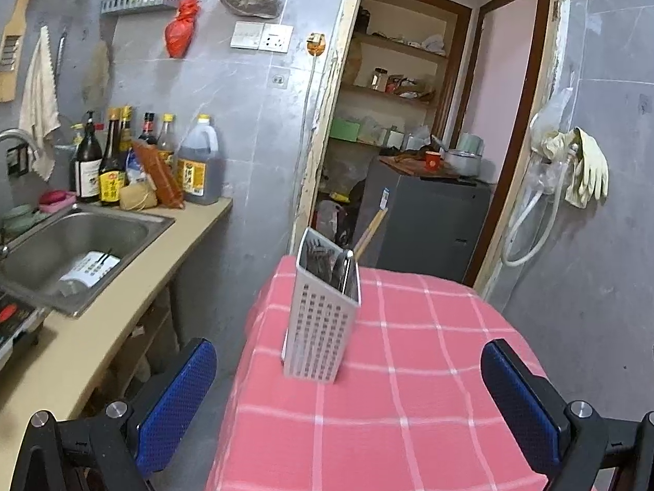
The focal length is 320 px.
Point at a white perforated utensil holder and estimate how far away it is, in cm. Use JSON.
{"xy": [322, 324], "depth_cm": 35.3}
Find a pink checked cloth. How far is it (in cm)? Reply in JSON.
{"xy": [396, 434], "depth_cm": 32.8}
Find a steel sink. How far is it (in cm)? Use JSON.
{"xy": [79, 251], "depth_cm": 63.1}
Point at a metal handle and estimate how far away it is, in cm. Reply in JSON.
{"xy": [345, 269], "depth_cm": 42.3}
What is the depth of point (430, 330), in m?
0.540
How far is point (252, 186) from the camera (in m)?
0.923
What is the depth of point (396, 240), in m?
1.419
